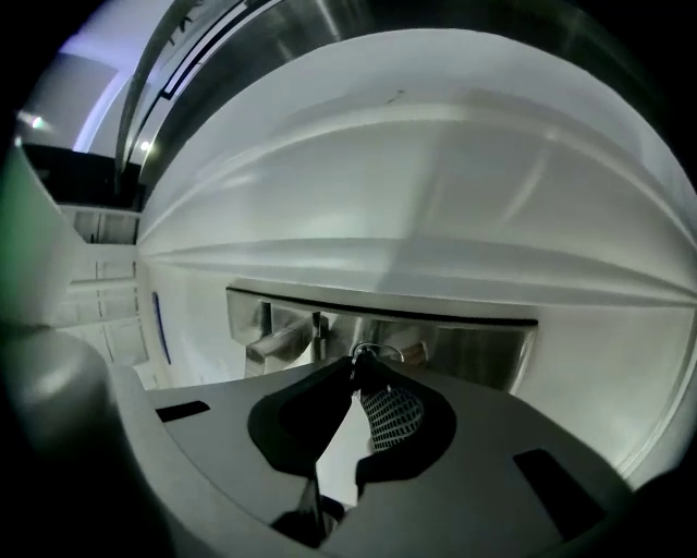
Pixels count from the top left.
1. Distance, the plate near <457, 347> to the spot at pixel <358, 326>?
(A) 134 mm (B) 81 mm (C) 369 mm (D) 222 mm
(B) 81 mm
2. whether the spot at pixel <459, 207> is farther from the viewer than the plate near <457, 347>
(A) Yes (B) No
(B) No
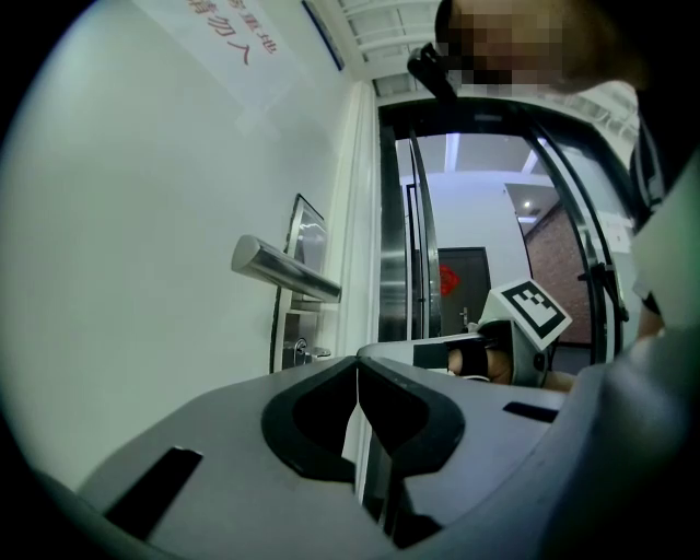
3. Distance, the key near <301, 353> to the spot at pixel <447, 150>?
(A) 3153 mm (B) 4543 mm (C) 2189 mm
(B) 4543 mm
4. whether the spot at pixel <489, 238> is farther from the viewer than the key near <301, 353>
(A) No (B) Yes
(B) Yes
